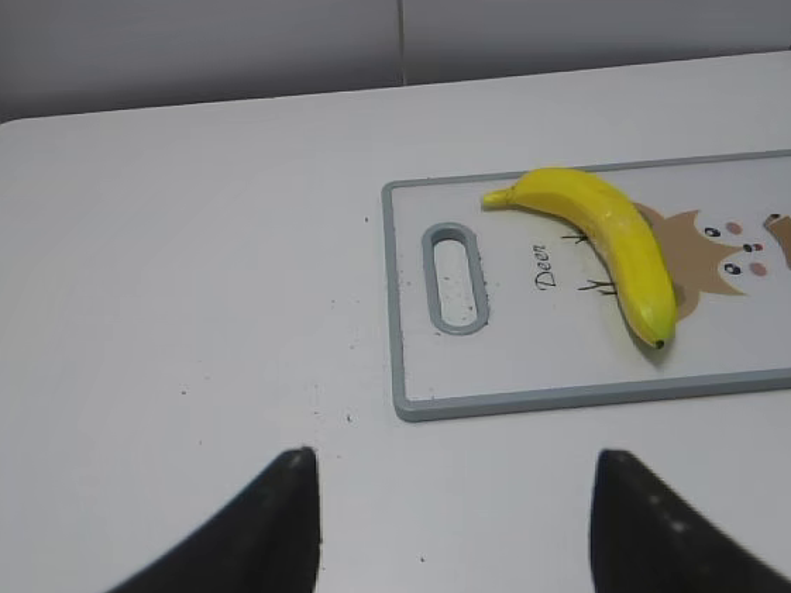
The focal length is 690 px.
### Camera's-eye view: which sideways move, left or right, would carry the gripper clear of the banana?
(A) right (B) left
B

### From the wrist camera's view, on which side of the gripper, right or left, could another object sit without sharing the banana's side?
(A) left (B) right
A

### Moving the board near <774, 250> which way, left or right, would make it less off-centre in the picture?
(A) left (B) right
A

